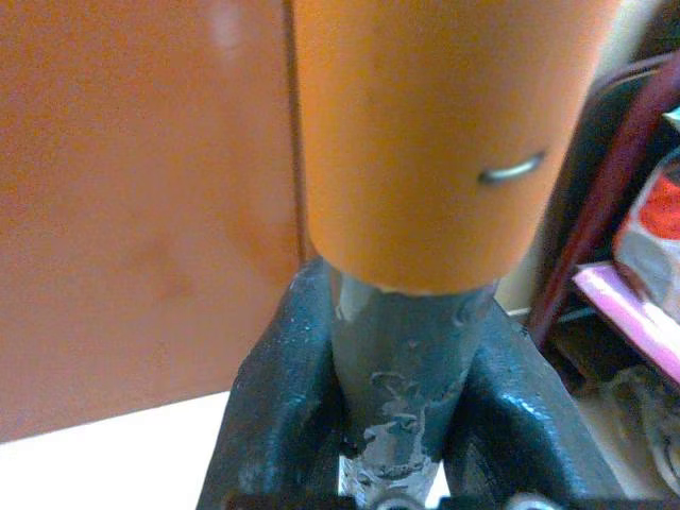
- The spot at pixel (470, 253) to the orange grip near (425, 138), how far in centimetres? Leave out the unit.
= 1.6
- How far off is the orange grip near (425, 138) from whoever took this picture in centimetres? Leave out the unit.
= 4.3
- Figure out whether the spot at pixel (661, 443) or the spot at pixel (470, 253) is nearer the camera.
= spot at pixel (470, 253)
- Give the depth of the spot at pixel (614, 425) relative to the camera. (in centimetres) Leave out the unit.
= 83.9
- Do you think the spot at pixel (630, 274) or the spot at pixel (507, 321) is closer to the camera?
= spot at pixel (507, 321)
